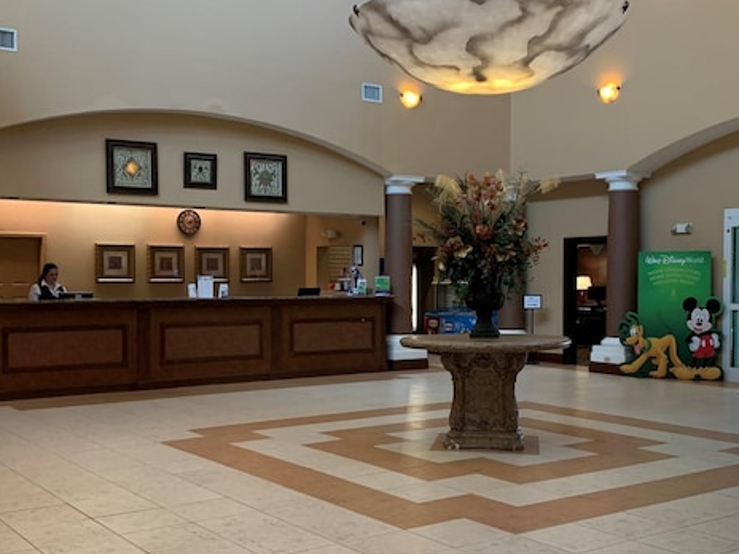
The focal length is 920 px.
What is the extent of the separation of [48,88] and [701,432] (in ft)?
23.7

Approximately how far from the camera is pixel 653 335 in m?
11.9

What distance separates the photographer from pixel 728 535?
14.5 feet

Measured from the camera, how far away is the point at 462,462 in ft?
20.1

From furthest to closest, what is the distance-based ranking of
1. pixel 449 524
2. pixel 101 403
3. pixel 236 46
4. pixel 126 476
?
pixel 236 46, pixel 101 403, pixel 126 476, pixel 449 524

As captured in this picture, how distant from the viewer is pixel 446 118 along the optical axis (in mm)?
12648

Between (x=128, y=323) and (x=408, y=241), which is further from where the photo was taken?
(x=408, y=241)

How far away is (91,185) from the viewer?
34.0 ft

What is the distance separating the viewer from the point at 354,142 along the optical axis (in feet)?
39.1

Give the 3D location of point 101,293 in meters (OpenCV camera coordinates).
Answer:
(-3.52, 0.22, 12.25)

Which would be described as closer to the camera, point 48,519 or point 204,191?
point 48,519

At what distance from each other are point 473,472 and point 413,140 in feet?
23.7

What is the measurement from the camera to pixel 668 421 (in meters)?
7.94

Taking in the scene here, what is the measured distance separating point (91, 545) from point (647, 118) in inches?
358

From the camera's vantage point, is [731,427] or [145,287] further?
[145,287]

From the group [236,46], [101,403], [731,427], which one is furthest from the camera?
[236,46]

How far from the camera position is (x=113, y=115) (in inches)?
413

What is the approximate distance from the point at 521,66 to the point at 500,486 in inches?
107

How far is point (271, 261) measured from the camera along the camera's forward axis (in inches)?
532

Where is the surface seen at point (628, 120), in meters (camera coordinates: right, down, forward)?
(3.27, -1.98, 11.64)

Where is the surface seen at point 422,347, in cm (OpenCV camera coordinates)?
(37, 50, 644)

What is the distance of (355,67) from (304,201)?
182cm

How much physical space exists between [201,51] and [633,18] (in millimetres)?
5312
